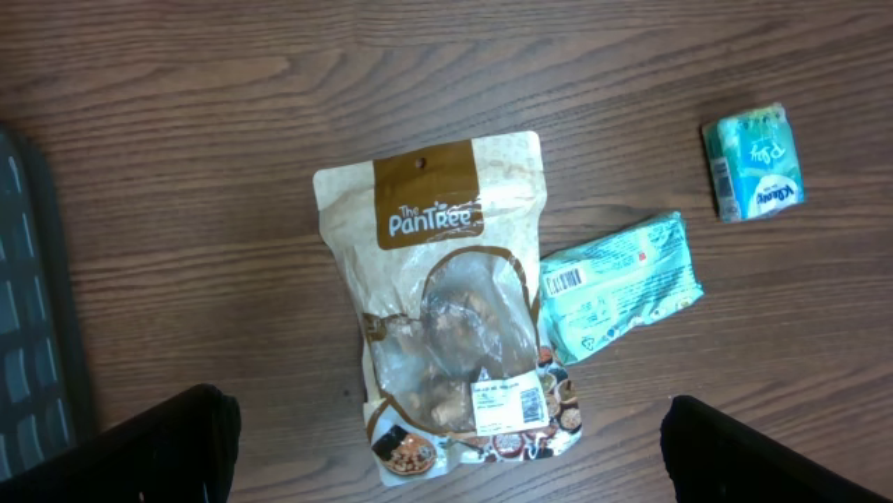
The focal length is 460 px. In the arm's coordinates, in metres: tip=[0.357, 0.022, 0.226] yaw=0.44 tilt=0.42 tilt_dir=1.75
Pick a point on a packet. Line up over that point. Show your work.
Packet: at (429, 211)
Going straight down, the gripper lands at: (412, 289)
Error right in the image ≈ 0.010 m
Error up in the image ≈ 0.050 m
Image right, in the arm's axes = (cos(yaw), sin(yaw)) = (cos(0.44), sin(0.44)) = (0.905, 0.426)
Image up, in the arm's axes = (-sin(yaw), cos(yaw)) = (-0.426, 0.905)
Move = error right * image right + error up * image up = 0.010 * (0.905, 0.426) + 0.050 * (-0.426, 0.905) = (-0.012, 0.050) m
New position = tip + move = (0.357, 0.022) + (-0.012, 0.050) = (0.345, 0.072) m
Length of the move = sqrt((-0.012)^2 + 0.050^2) = 0.051 m
Lined up already (within 0.02 m)? 0.051 >= 0.02, so no
